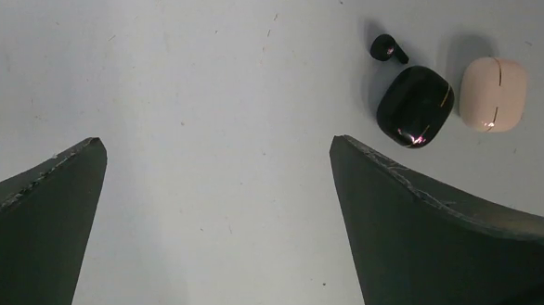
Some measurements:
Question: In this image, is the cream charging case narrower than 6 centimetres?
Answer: yep

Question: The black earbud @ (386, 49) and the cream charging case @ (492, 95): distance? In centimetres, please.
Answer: Looks like 8.3 centimetres.

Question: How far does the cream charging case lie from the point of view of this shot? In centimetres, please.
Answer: I'd say 27.4 centimetres.

